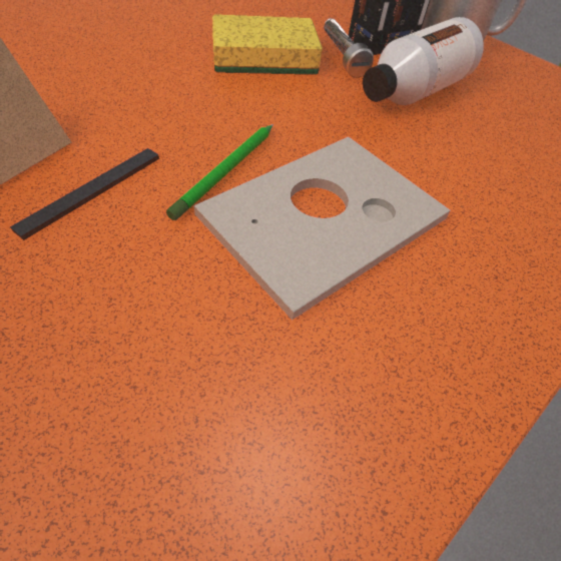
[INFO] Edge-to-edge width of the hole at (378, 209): 1 inch
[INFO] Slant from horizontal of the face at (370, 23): 90 degrees
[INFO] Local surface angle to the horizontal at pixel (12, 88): 60 degrees
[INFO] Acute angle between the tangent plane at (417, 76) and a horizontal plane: 72 degrees
